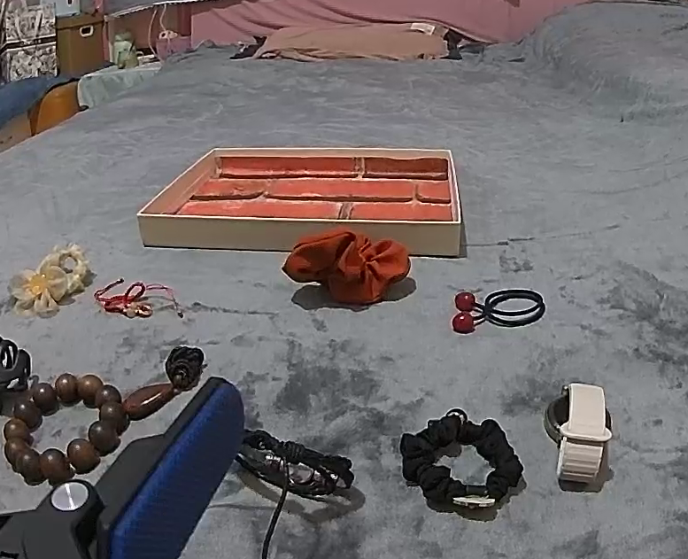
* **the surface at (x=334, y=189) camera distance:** 678mm
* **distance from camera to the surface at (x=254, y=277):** 494mm
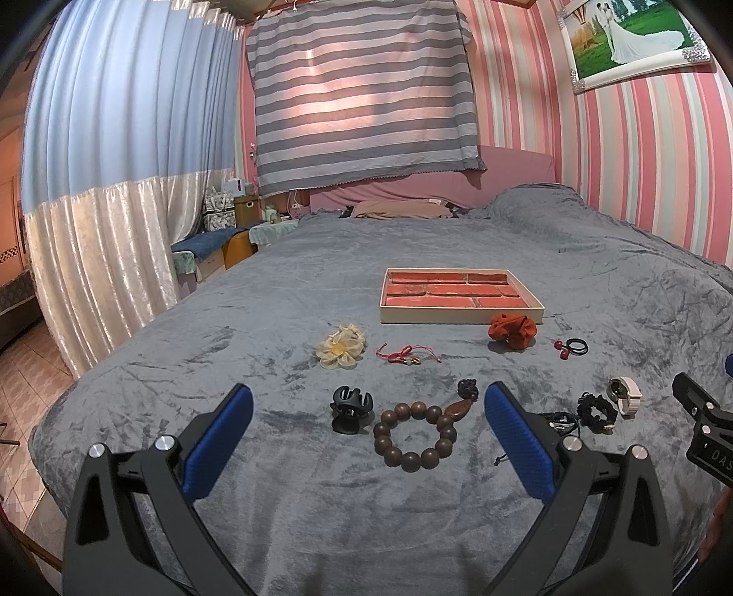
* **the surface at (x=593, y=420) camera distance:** 247mm
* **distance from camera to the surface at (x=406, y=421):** 315mm
